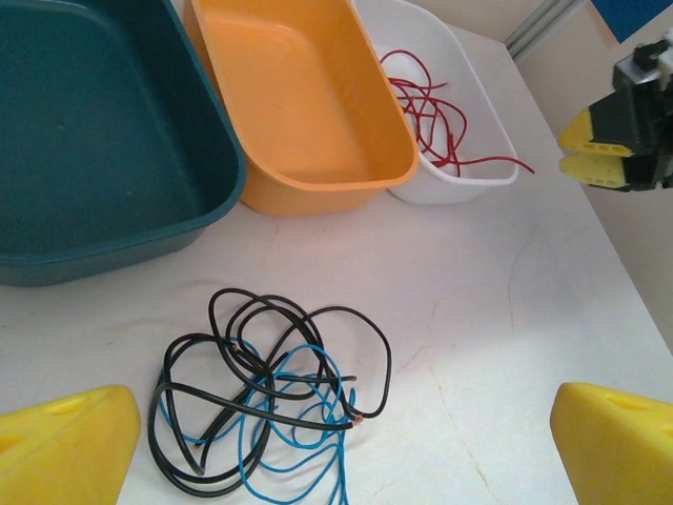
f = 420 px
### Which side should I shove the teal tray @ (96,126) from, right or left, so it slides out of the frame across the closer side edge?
right

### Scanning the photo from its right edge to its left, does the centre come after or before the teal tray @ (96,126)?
before

